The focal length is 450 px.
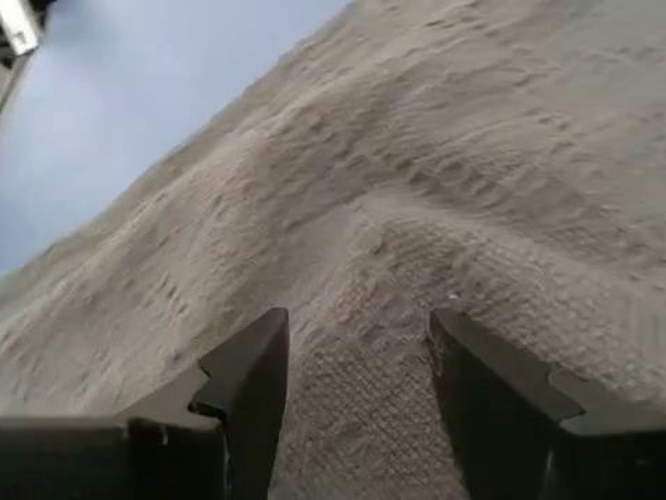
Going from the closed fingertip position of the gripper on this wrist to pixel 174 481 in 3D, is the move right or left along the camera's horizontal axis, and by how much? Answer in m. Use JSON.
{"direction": "left", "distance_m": 0.021}

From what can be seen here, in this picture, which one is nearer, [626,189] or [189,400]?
[189,400]

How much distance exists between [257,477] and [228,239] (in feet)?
0.304

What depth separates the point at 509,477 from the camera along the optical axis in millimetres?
72

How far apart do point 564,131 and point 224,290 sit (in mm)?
118

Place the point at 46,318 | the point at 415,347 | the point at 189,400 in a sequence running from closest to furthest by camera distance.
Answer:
the point at 189,400, the point at 415,347, the point at 46,318

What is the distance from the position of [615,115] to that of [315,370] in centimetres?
11.8

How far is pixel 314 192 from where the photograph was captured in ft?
0.519

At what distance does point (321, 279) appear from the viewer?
140 millimetres

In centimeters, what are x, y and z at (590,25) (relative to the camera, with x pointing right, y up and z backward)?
(9.3, 8.2, -16.7)

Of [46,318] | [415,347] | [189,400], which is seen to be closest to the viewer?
[189,400]

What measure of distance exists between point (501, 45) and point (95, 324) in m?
0.185

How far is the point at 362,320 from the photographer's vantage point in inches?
4.89

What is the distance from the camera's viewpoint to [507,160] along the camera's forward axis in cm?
14.0

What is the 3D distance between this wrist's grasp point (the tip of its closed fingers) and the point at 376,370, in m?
0.015

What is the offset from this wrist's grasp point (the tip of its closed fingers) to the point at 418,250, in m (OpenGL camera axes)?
(0.018, 0.019, -0.021)

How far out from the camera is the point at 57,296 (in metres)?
0.168

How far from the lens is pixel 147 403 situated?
61mm

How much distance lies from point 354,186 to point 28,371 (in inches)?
5.26

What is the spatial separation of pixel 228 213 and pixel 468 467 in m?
0.112

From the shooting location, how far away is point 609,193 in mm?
125

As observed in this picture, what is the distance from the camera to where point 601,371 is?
0.100 m

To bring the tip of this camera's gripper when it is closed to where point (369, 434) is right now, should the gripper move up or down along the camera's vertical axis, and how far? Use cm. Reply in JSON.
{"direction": "down", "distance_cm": 2.6}

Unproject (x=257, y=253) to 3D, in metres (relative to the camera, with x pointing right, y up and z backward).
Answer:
(-0.026, -0.001, -0.150)

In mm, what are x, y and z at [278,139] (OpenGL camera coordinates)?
(-21, 42, -170)

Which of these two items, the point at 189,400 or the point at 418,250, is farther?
the point at 418,250
